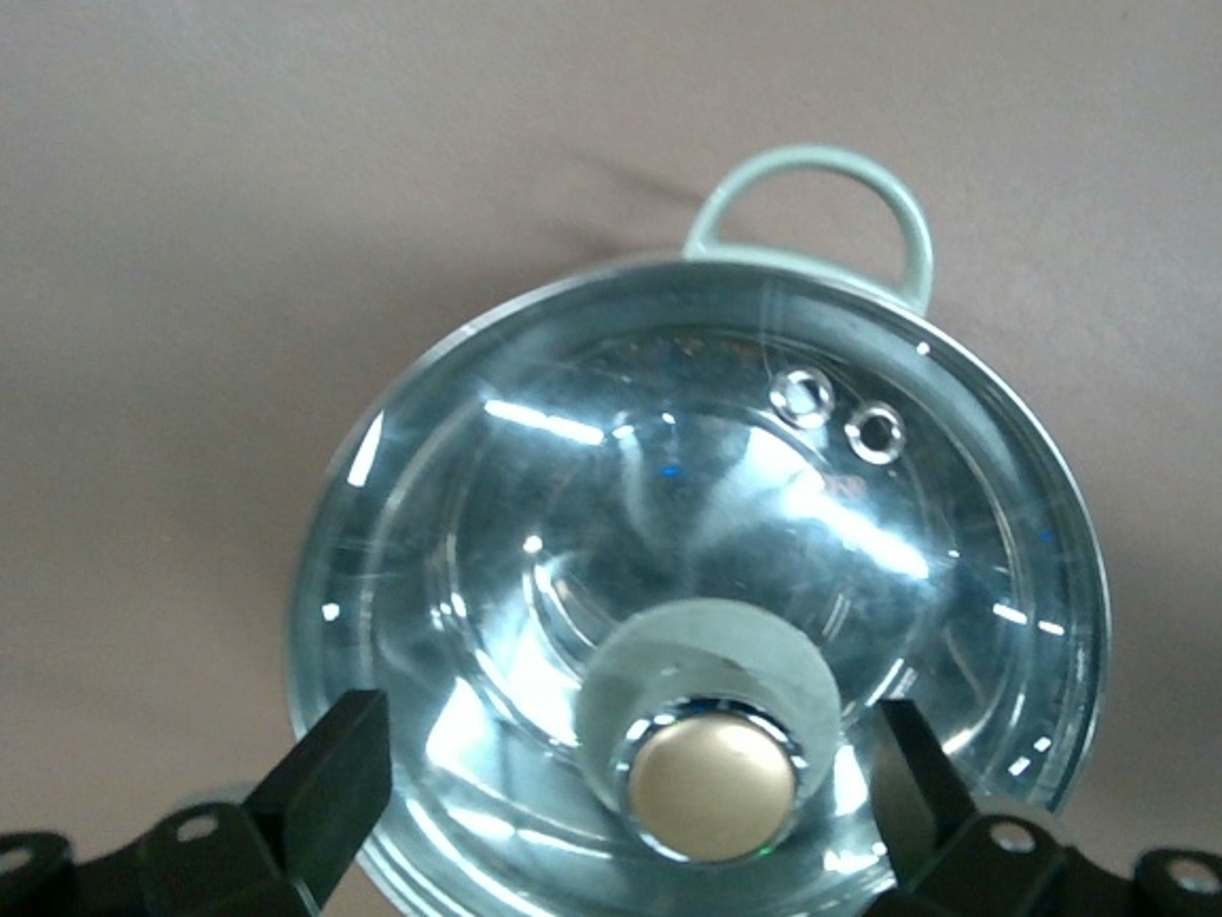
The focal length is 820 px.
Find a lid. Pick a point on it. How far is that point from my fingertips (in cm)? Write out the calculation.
Where the fingertips would meet: at (632, 740), depth ≈ 16.4 cm
Lid: at (642, 441), depth ≈ 30.3 cm
Ahead = object depth − fingertip depth = 30.3 − 16.4 = 13.9 cm
Right of the fingertips ≈ -0.5 cm
Down from the fingertips ≈ -5.8 cm
Straight-line distance = √(ahead² + right² + down²) = √(13.9² + (-0.5)² + (-5.8)²) = 15.1 cm
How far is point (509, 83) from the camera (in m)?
0.335
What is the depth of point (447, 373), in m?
0.220
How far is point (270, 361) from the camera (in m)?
0.353
